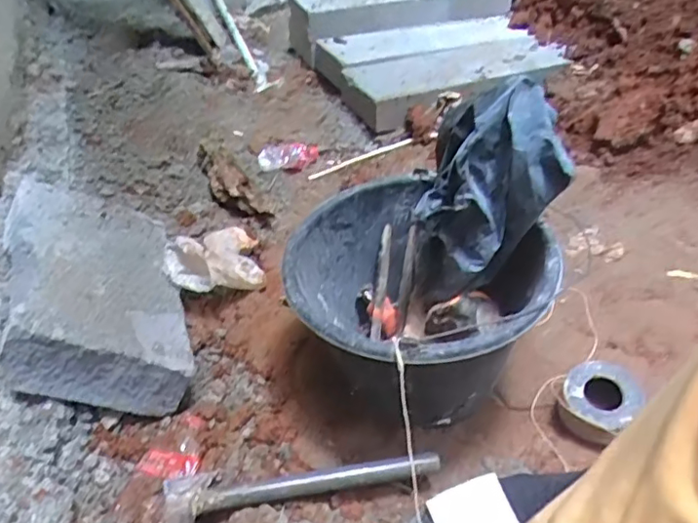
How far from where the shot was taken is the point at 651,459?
0.689 feet

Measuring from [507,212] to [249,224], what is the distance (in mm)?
531

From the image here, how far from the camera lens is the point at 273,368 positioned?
70.6 cm

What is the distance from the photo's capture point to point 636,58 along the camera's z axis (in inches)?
47.02

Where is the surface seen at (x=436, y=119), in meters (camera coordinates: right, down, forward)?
(0.181, -0.294, 1.188)

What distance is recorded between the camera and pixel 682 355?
700 mm

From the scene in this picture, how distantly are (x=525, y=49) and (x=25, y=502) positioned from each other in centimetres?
132.1

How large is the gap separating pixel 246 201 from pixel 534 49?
33.67 inches

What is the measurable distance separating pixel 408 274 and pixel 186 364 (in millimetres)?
284

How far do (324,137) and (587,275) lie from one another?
709mm

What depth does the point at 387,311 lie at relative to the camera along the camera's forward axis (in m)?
0.714

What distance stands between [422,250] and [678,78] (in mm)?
717

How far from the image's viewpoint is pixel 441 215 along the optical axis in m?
0.576

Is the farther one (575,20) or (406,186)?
(575,20)

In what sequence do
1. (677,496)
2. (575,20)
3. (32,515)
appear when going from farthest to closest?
(575,20) → (32,515) → (677,496)

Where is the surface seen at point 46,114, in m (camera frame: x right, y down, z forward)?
(-0.619, -0.300, 1.171)

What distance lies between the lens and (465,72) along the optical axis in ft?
4.329

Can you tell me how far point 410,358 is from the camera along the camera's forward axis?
19.87 inches

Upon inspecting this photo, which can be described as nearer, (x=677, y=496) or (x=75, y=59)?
(x=677, y=496)

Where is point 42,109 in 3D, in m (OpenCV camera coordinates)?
(-0.632, -0.312, 1.181)

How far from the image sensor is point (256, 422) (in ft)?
2.099

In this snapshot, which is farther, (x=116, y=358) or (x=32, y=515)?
(x=116, y=358)

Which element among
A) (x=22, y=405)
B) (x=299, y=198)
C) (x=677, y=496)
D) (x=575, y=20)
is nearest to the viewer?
(x=677, y=496)
